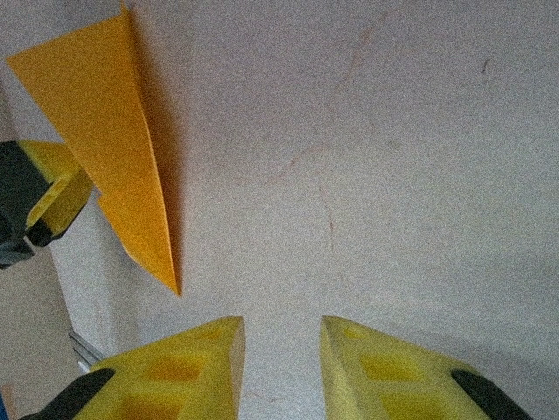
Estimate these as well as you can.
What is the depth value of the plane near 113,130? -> 9.1 inches
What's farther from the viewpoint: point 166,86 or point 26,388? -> point 26,388
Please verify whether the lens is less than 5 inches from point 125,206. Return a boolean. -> false
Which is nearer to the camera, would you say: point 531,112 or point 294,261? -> point 531,112
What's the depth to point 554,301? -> 3.9 inches
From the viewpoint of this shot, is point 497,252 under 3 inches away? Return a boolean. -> false
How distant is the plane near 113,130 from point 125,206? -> 2.1 inches
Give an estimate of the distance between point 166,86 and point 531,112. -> 7.8 inches
